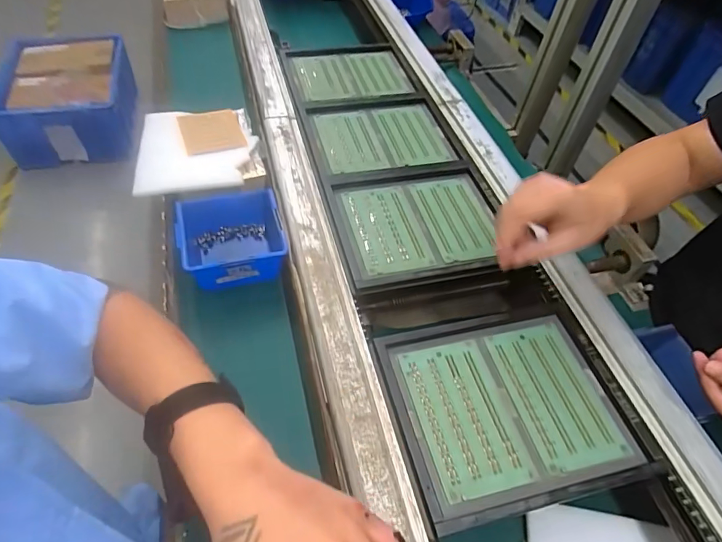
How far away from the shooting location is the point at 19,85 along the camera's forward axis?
4.858ft

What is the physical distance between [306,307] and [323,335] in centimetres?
4.4

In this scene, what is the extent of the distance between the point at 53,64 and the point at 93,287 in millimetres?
1660

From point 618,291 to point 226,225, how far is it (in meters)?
0.567

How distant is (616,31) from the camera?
0.648 meters

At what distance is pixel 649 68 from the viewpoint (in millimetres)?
1816

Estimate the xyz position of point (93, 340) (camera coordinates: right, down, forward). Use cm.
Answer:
(-21.0, 5.5, 34.2)

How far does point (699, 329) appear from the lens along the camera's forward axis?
583 millimetres

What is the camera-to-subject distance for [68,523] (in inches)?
10.24

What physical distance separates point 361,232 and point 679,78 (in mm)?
1907

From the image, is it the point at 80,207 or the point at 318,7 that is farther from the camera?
the point at 80,207

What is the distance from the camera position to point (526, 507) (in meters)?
0.372

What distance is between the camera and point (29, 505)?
0.237 meters

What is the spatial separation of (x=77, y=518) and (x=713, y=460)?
515mm

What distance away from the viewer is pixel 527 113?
0.863 m

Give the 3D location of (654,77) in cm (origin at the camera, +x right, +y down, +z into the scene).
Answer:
(117.4, -77.6, 183.7)

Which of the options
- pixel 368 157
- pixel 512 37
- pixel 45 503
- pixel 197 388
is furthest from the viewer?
pixel 512 37

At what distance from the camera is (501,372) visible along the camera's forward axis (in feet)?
1.491

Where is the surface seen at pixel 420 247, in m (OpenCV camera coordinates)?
(0.072, -0.028, 0.549)

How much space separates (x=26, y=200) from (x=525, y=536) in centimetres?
183.3

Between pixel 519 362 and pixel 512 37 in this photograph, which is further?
pixel 512 37

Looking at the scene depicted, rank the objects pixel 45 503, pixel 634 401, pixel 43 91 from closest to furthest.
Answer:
pixel 45 503 < pixel 634 401 < pixel 43 91

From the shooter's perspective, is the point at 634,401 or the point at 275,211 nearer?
the point at 634,401
